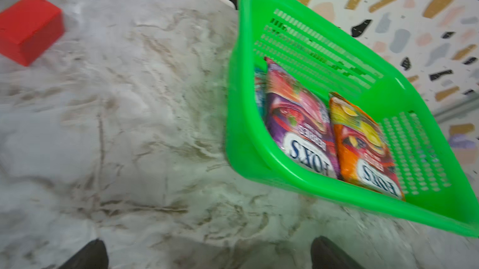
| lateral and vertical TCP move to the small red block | 6.2 inches to the left, then 3.1 inches up |
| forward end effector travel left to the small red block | 5.3 inches |
